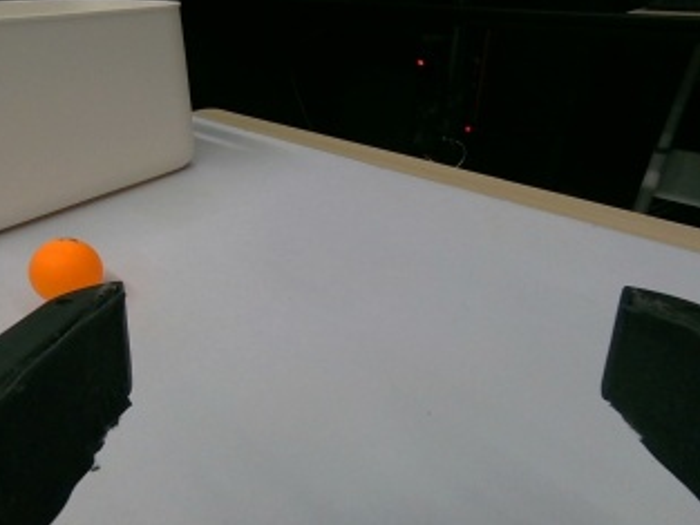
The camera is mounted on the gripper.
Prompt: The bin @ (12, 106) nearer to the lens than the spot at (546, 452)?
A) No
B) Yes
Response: A

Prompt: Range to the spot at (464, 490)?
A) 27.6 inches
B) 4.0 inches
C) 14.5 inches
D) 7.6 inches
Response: D

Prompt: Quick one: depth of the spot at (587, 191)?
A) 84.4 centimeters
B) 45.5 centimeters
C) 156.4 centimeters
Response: C

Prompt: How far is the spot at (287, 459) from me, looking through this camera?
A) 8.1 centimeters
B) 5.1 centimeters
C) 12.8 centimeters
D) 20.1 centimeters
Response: D

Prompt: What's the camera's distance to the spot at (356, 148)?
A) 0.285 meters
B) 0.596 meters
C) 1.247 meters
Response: B

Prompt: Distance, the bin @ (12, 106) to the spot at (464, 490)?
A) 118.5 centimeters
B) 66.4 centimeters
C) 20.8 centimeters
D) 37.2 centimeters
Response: D

